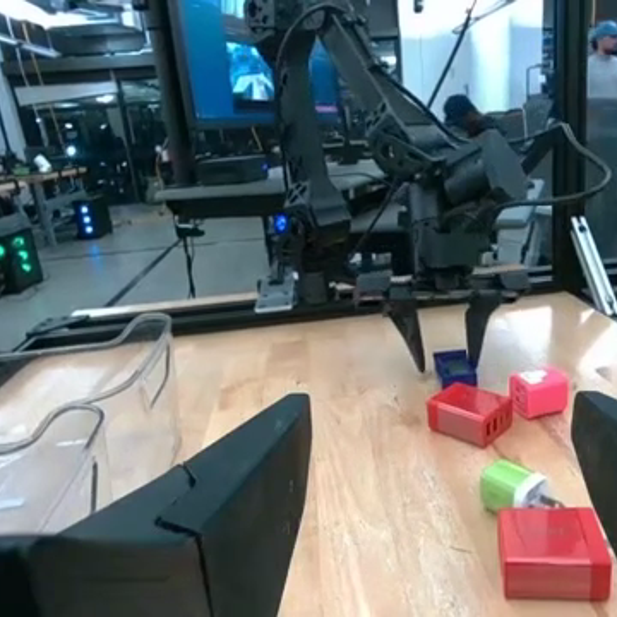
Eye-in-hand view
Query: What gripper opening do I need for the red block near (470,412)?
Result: 6.6 cm.
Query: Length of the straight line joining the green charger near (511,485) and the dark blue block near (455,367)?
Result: 21.2 cm.
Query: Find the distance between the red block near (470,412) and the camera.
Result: 43.9 cm.
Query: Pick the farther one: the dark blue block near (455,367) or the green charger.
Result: The dark blue block.
